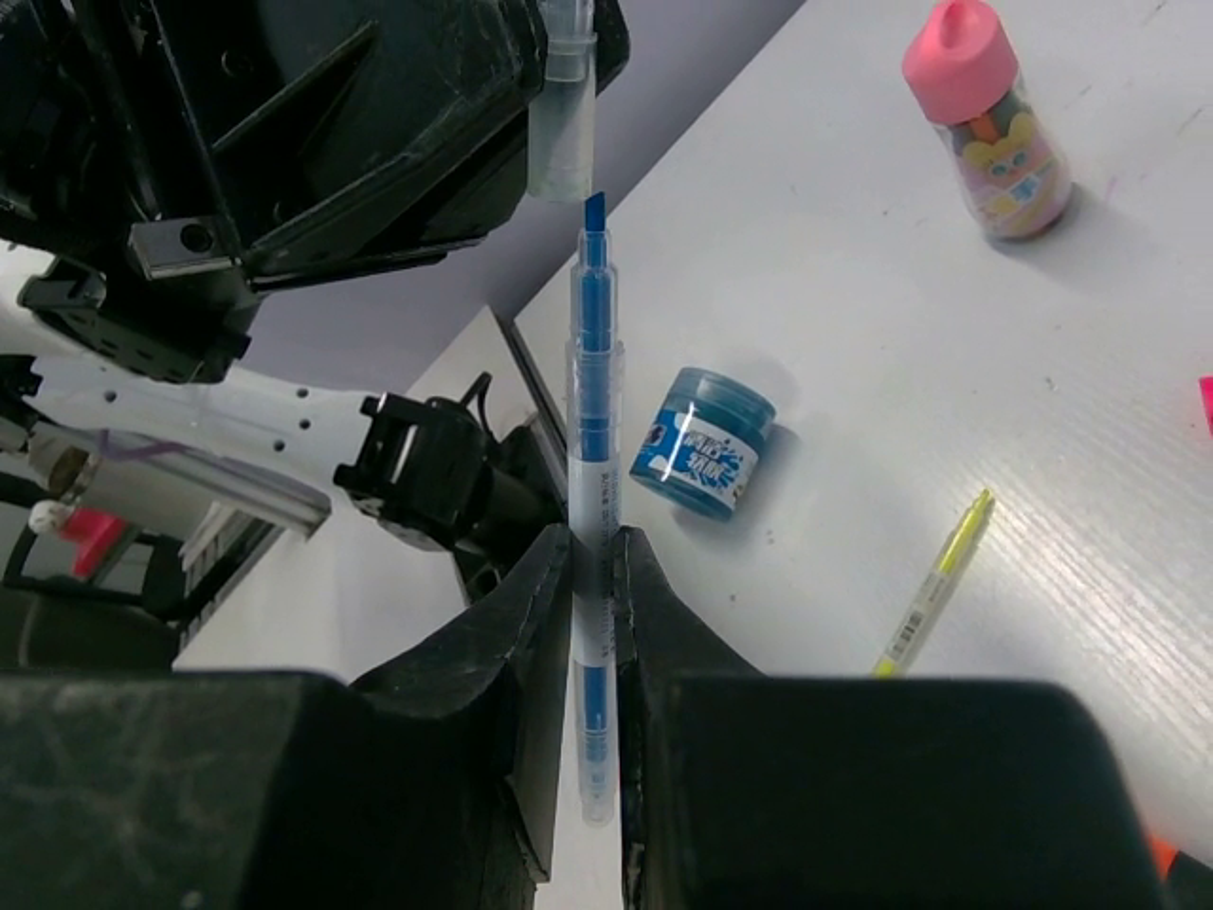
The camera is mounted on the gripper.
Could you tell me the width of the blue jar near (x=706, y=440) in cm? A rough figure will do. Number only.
6
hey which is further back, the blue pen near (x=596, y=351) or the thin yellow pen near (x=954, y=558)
thin yellow pen
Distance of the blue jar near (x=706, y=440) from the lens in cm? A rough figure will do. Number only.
41
